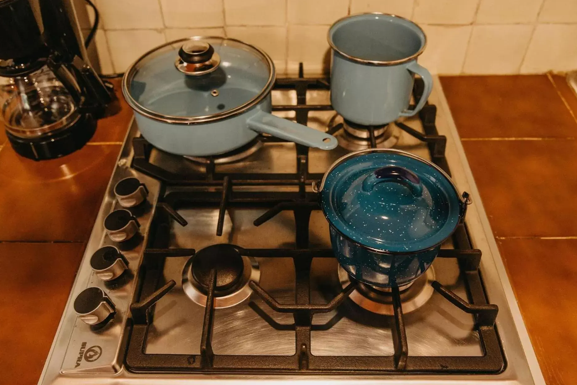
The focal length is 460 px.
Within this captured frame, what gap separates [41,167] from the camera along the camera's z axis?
0.79m

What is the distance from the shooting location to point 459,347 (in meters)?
0.55

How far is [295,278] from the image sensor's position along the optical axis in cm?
62

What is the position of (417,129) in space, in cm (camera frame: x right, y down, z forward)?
(23, -11, 84)

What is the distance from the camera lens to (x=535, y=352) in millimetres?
559

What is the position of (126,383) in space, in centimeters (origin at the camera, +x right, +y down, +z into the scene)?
(-18, 22, 52)

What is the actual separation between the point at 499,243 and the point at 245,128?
41 cm

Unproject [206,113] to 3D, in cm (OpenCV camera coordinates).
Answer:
(-13, -12, 71)

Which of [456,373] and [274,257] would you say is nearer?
[456,373]

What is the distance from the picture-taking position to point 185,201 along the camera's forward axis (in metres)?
0.70

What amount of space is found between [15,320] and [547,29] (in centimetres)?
104

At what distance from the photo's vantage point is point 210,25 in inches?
35.4

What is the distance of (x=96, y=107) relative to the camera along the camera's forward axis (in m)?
0.82

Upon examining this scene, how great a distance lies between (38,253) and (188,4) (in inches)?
20.4

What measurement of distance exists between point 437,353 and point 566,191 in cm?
39

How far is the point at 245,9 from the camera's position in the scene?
88 cm

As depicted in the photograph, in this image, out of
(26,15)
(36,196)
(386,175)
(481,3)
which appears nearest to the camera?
(386,175)

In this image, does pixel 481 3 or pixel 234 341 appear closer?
pixel 234 341

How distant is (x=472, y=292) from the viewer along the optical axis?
0.60 meters

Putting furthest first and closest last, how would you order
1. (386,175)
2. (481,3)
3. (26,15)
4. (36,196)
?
(481,3) > (36,196) > (26,15) > (386,175)

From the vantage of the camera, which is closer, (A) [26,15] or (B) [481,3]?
(A) [26,15]

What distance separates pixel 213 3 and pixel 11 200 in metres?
0.50

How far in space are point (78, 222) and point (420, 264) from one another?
51 centimetres
